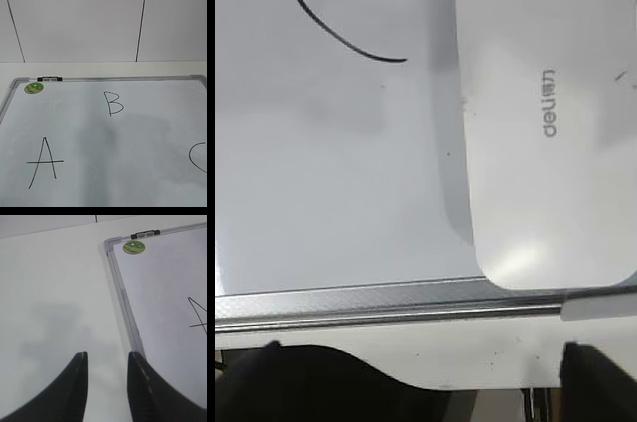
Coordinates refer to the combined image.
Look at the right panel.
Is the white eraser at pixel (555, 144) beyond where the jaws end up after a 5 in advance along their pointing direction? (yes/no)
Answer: no
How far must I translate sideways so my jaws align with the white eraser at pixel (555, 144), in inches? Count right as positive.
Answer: 2.0
